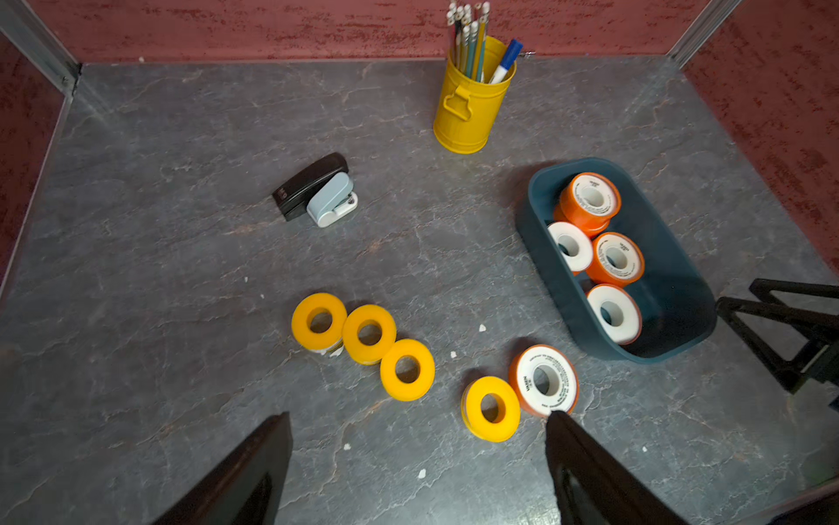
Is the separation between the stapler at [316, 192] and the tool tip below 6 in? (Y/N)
N

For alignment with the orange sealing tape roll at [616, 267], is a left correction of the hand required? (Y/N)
N

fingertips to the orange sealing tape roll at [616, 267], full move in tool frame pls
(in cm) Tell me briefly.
Shift 28.3 cm right, 10.8 cm down and 30.5 cm forward.

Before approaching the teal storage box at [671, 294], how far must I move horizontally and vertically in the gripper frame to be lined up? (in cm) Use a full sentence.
It's 33.0 cm right and 12.0 cm down in the gripper's frame.

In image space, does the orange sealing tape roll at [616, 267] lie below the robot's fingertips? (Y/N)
N.

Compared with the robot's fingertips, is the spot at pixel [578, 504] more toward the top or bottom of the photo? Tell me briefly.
The spot at pixel [578, 504] is nearer the bottom of the photo than the robot's fingertips.

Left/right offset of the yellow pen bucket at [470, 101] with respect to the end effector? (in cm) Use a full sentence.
The lateral move that lines the hand up with the yellow pen bucket at [470, 101] is 7.1 cm right.

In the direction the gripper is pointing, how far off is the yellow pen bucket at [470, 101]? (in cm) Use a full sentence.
Along the gripper's pointing direction, the yellow pen bucket at [470, 101] lies ahead of the fingertips by 37.0 cm.

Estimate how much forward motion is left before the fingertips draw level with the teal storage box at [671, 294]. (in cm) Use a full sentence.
The forward offset of the teal storage box at [671, 294] from the gripper's fingertips along the gripper's pointing direction is 25.8 cm.

